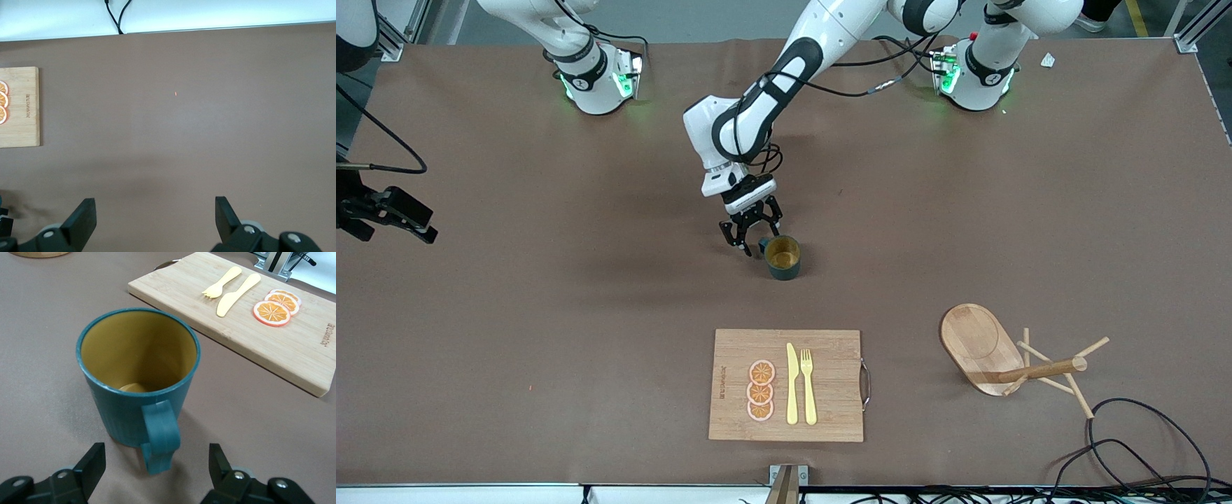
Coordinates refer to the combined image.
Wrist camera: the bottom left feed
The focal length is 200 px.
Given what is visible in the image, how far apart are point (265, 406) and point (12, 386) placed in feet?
0.916

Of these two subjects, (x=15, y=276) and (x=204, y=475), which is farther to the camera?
(x=15, y=276)

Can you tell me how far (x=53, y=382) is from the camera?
8.83 inches

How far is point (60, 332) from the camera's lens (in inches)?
10.73

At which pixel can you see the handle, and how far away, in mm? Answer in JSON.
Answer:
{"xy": [160, 436], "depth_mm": 113}

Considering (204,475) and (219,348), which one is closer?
(204,475)

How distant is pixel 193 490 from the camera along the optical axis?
6.77 inches

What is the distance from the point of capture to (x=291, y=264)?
49.4 centimetres

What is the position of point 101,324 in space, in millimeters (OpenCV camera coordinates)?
(-50, -41, 149)

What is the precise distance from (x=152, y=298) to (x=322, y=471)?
0.308 metres

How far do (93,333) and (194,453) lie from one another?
13.7cm

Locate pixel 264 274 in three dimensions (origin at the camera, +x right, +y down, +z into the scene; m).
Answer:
(0.208, -0.232, 0.443)

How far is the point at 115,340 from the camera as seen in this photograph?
0.169 m

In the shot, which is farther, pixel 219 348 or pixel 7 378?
pixel 219 348

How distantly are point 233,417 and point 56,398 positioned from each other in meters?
0.189

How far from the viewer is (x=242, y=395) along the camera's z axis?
0.240 m

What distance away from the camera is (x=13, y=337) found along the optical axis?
259mm

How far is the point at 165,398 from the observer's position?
120mm
